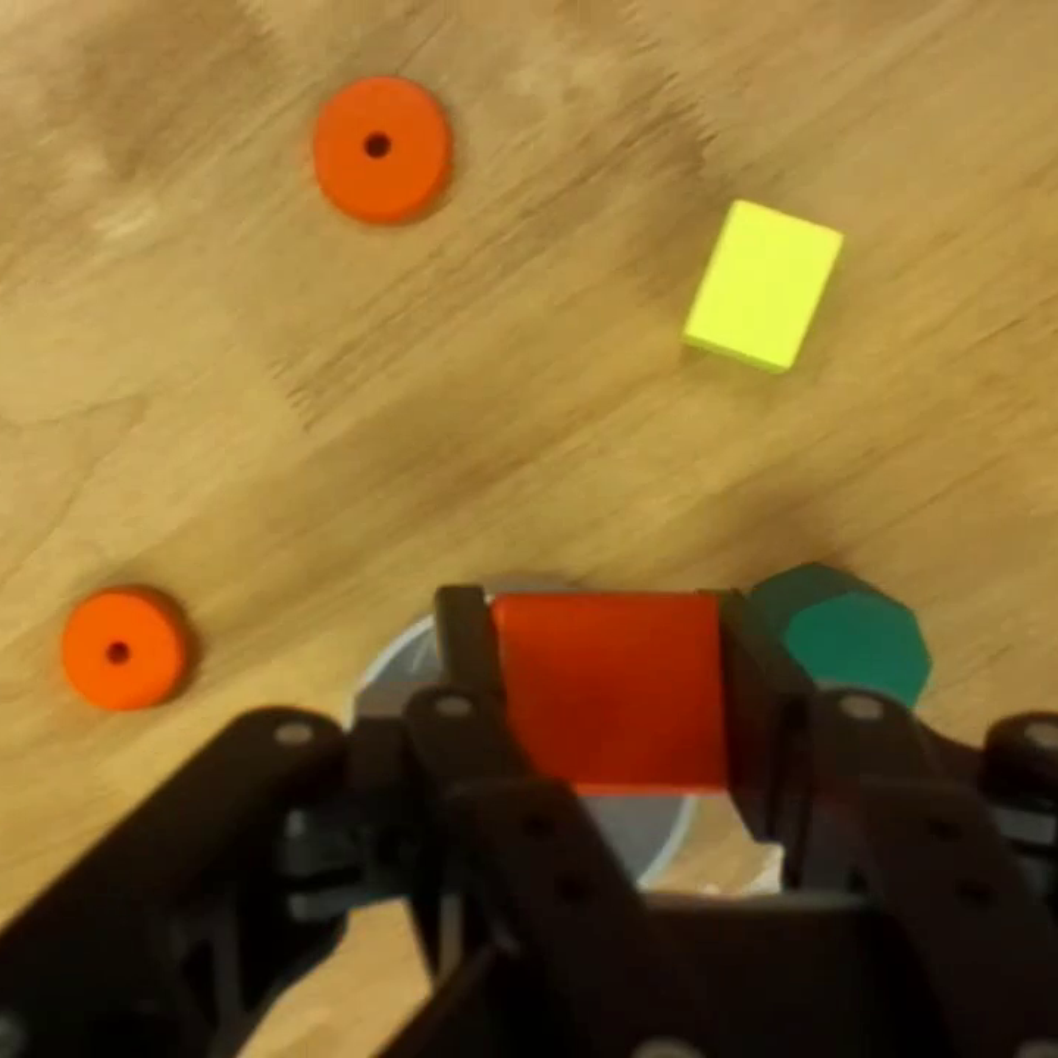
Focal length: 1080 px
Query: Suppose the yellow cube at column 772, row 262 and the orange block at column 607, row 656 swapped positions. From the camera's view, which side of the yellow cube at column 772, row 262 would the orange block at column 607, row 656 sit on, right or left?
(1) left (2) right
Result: 2
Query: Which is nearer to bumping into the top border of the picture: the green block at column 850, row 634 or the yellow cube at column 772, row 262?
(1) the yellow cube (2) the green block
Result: 1
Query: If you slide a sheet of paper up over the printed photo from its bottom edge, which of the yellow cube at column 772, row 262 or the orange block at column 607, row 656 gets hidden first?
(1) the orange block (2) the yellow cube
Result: 1
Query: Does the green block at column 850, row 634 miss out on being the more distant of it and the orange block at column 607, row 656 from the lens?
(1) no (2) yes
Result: 1
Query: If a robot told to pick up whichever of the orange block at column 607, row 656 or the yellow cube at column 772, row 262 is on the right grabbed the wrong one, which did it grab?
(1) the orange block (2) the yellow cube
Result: 1
